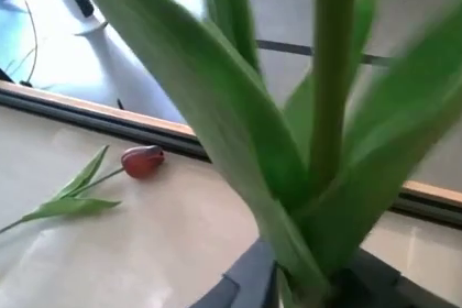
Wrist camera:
Taking x to grow rightward, would the offset dx = x_centre - x_object for the leaf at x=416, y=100 be negative or positive?
negative
Could the gripper sweep through the whole left half of the photo and hit the leaf?
no
